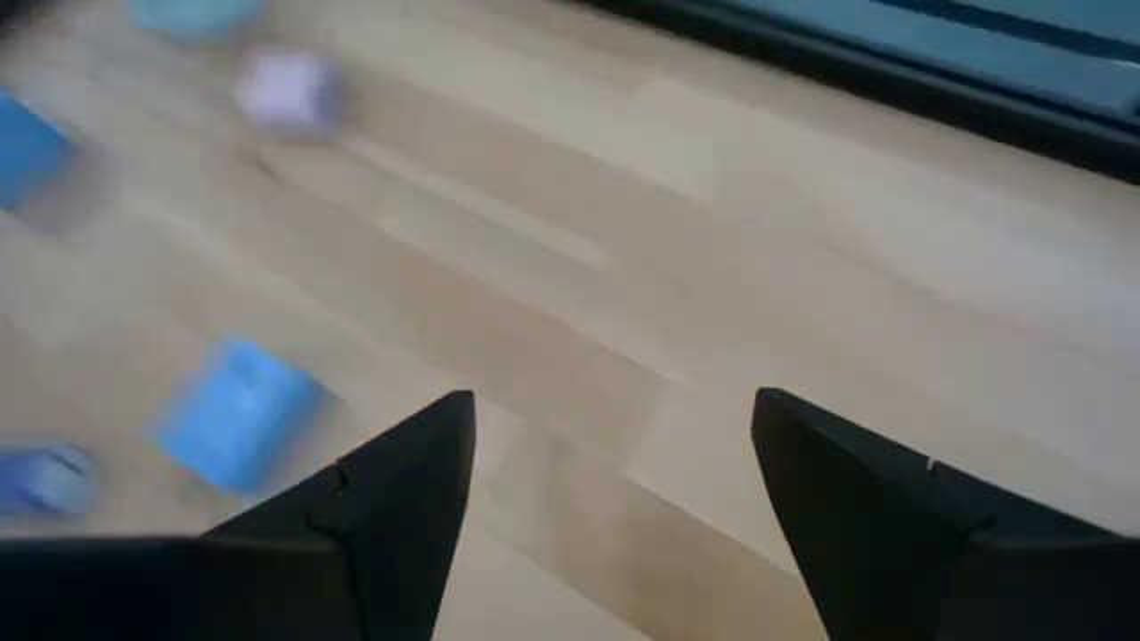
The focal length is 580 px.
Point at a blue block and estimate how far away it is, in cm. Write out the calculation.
Position in the image: (232, 421)
Opposite edges: (194, 381), (283, 447)
Apparent size = sqrt((283 - 194)^2 + (447 - 381)^2) = 111 px
Real size: about 4.8 cm
Distance = focal length * real size / apparent size = 580 * 4.8 / 111 = 25.1 cm
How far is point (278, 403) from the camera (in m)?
0.246
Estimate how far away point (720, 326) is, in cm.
26.7
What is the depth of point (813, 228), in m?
0.282
